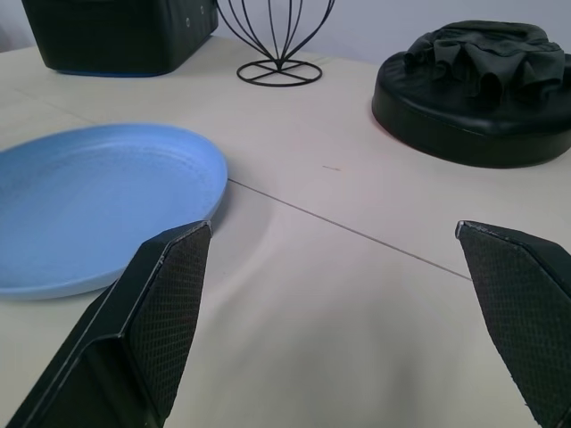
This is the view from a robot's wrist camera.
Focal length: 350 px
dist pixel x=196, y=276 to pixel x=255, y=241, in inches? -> 6.2 inches
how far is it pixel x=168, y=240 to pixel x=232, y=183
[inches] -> 8.8 inches
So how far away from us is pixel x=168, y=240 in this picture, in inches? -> 3.1 inches
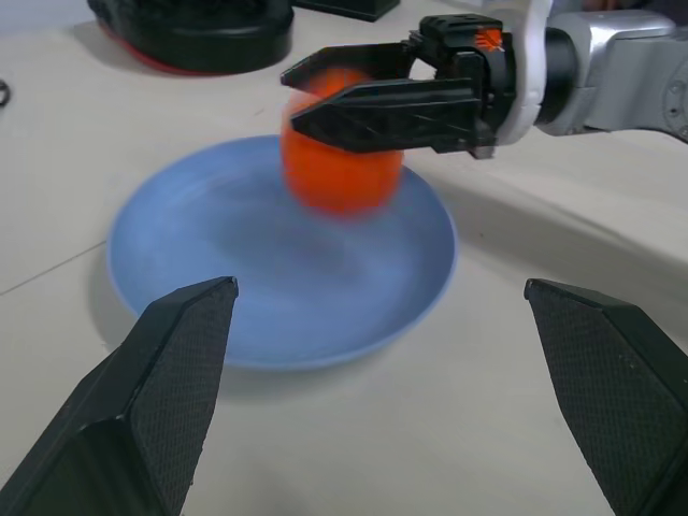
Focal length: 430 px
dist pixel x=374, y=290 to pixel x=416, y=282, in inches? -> 0.9 inches
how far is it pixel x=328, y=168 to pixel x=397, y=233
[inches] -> 3.6 inches
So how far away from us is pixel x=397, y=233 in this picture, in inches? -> 10.6 inches
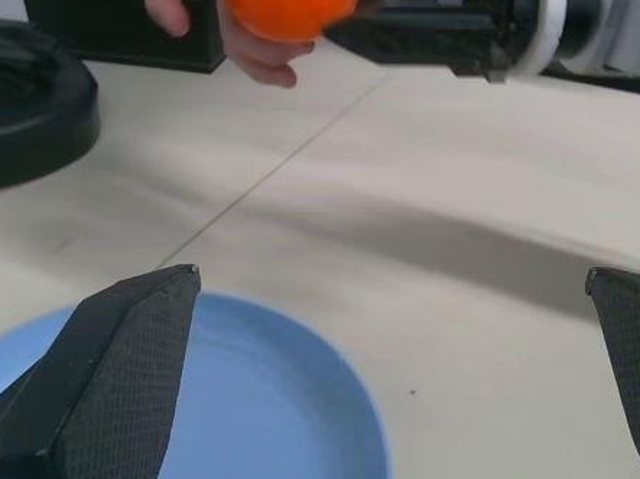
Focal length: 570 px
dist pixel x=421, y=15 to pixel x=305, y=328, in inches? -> 5.8 inches
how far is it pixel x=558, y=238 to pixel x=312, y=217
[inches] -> 6.7 inches
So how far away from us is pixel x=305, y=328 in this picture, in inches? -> 10.4 inches
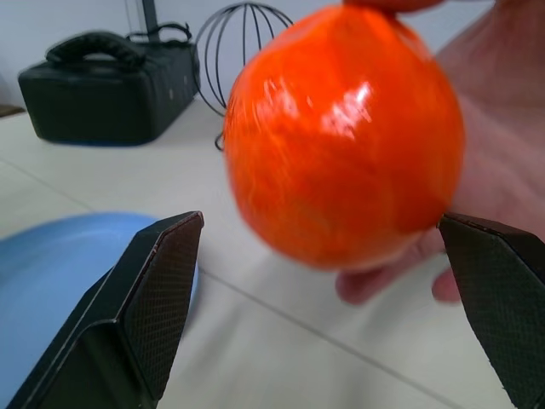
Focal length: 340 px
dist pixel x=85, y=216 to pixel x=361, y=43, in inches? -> 12.4 inches
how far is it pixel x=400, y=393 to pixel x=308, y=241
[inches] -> 7.3 inches
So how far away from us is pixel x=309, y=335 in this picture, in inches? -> 9.8 inches
